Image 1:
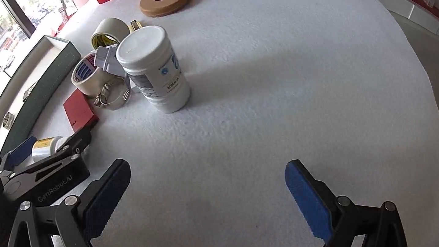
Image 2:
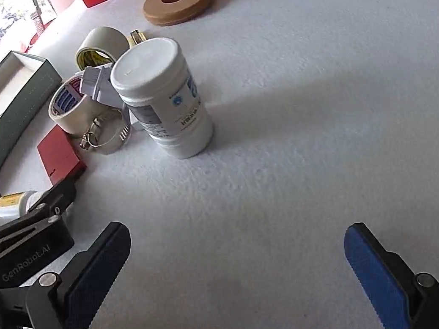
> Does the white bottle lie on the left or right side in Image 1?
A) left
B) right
A
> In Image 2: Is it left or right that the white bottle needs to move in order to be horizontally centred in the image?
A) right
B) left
A
